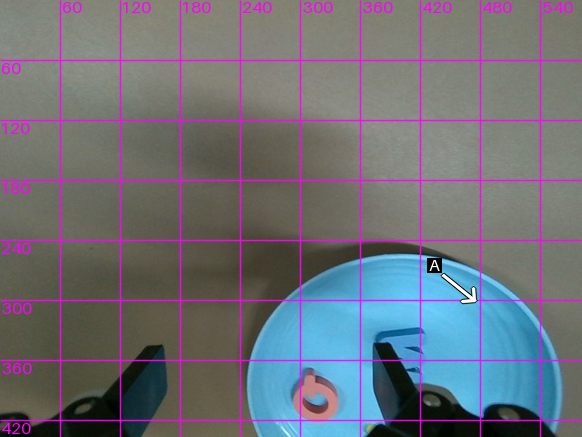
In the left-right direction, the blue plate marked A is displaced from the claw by thirteen centimetres right.
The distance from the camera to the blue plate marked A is twenty-two centimetres.
